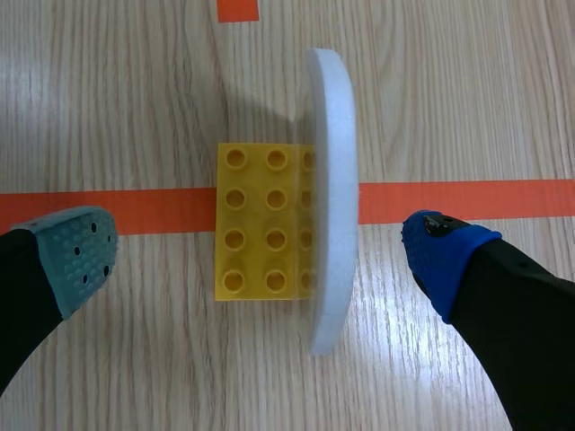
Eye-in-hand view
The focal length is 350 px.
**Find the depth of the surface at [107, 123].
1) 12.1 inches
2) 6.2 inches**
2)

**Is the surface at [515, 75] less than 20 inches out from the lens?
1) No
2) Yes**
2)

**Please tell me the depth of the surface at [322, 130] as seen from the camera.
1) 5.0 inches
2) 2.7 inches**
2)

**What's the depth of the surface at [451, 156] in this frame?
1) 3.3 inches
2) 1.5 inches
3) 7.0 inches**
3)

